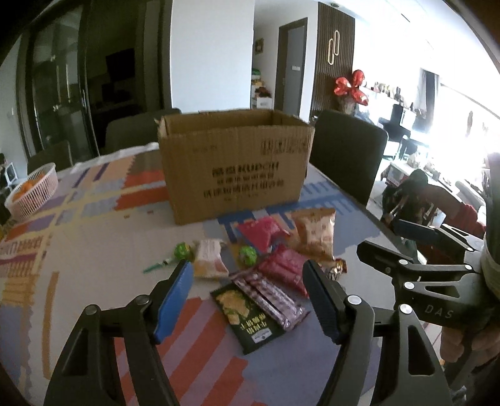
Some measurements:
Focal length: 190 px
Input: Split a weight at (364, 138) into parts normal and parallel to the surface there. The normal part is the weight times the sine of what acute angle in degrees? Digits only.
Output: 26
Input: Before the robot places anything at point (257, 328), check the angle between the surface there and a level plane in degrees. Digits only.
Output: 4
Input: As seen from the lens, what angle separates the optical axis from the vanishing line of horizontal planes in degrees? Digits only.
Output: 37
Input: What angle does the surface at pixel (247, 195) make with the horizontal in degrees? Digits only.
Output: 87
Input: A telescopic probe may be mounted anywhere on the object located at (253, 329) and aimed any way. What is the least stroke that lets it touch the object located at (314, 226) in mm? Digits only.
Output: 96
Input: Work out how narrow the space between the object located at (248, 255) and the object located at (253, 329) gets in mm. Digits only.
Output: 33
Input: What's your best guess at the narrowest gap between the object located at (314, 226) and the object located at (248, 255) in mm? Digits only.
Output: 55
